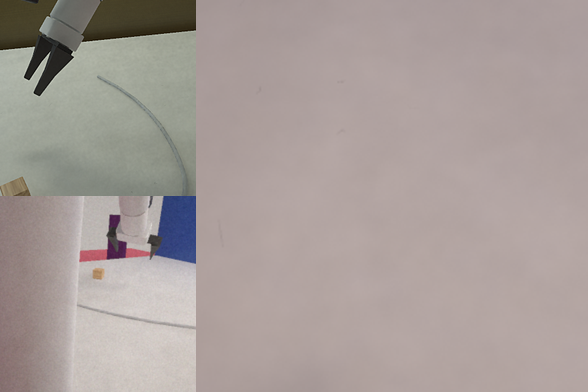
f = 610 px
Check whether the distance from the camera to the surface at x=430, y=345 exceeds 54 centimeters.
A. Yes
B. No
B
Estimate depth: the surface at x=435, y=49.
A. 32.1 centimeters
B. 69.1 centimeters
C. 47.1 centimeters
A
Measure the surface at x=430, y=345 to the surface at x=554, y=178, straight line.
A. 4.7 centimeters
B. 9.4 centimeters
B
What is the distance between the camera and the surface at x=562, y=288?
A. 11.7 centimeters
B. 24.4 centimeters
B
Is the surface at x=304, y=243 nearer to the point the photo was taken from than the surface at x=367, y=31?
A. No
B. Yes
B
Distance from the surface at x=304, y=243 to the surface at x=206, y=225?
A. 7.6 centimeters
B. 4.6 centimeters
C. 12.5 centimeters
D. 20.7 centimeters
B
What's the distance to the surface at x=554, y=178 from the camera position?
A. 111.4 centimeters
B. 13.6 centimeters
C. 55.2 centimeters
D. 27.4 centimeters
D
Can you tell how far the surface at x=206, y=225 is from the camera?
A. 26.2 centimeters
B. 56.4 centimeters
A
